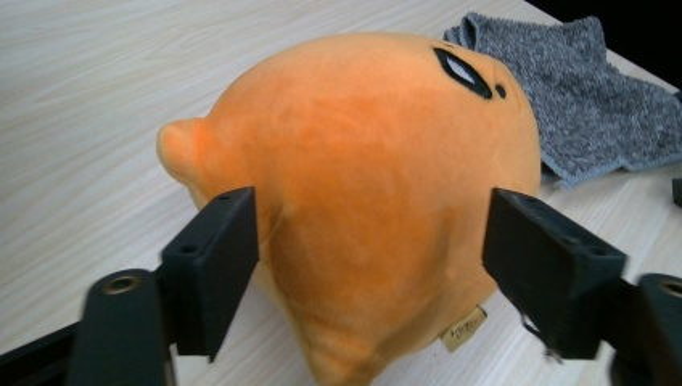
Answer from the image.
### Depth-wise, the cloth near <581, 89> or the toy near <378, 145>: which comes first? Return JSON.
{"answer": "toy"}

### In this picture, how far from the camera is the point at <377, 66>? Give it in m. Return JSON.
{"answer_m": 0.109}

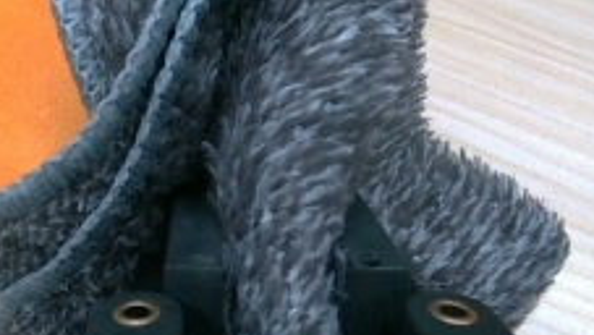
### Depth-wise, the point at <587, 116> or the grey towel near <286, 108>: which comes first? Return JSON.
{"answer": "grey towel near <286, 108>"}

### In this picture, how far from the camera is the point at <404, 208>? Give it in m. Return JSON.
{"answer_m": 0.114}

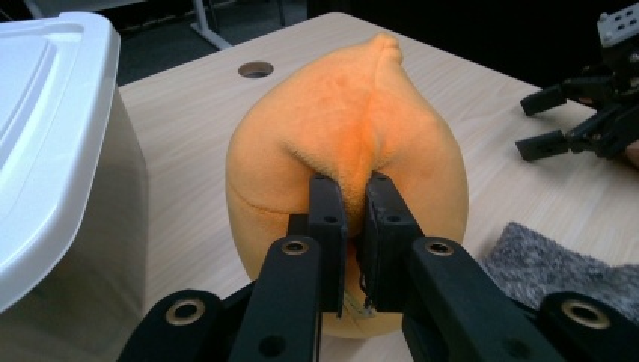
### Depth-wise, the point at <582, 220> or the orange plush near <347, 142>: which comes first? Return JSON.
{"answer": "orange plush near <347, 142>"}

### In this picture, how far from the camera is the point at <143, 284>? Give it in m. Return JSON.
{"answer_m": 0.240}

